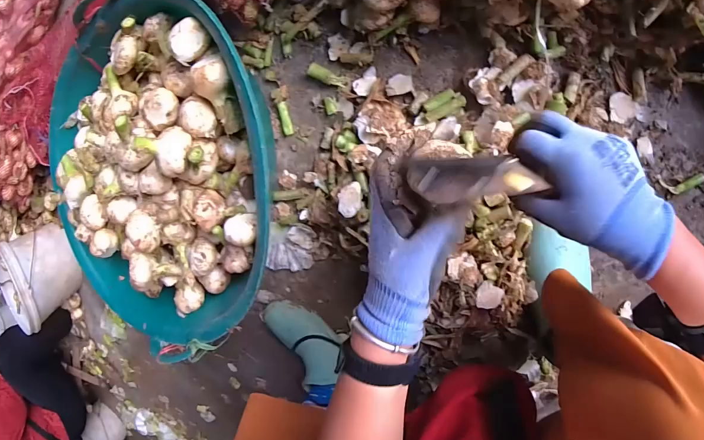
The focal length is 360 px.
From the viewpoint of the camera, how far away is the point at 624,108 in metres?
0.368

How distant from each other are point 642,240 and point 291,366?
2.260 feet

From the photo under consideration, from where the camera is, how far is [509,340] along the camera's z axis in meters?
0.457

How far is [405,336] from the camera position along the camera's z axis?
26.7cm

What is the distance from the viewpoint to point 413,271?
0.818 feet

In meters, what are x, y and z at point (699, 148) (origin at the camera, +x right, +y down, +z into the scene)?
(0.503, -0.118, 0.346)

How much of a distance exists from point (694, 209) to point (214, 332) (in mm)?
751

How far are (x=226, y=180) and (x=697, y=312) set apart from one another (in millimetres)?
544

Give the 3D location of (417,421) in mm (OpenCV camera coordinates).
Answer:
(74, 268, 424)

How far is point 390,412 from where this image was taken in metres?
0.283

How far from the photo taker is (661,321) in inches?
8.85

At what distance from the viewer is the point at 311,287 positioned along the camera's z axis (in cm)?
62.2

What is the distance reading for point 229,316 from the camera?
46.8 centimetres

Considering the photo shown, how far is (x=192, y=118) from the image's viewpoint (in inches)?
15.45

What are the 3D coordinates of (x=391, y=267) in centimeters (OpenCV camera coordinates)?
(2.7, 3.4, 25.5)
